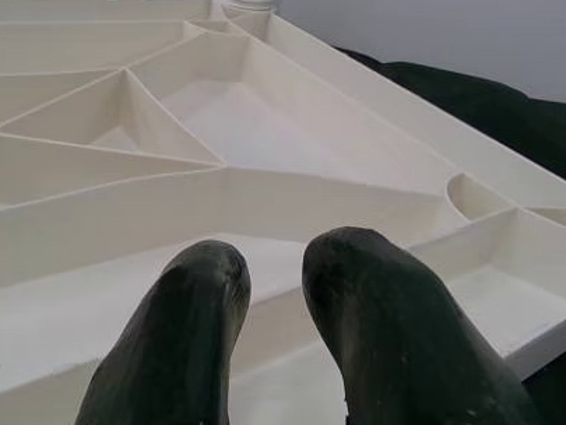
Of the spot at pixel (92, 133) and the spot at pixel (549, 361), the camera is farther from the spot at pixel (92, 133).
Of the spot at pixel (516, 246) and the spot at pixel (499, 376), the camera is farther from the spot at pixel (516, 246).
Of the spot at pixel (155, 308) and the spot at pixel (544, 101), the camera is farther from the spot at pixel (544, 101).
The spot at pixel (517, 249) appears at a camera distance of 0.246 m.
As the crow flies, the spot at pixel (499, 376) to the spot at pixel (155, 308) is 0.041 m.
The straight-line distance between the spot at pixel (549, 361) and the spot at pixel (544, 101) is 0.316 m.
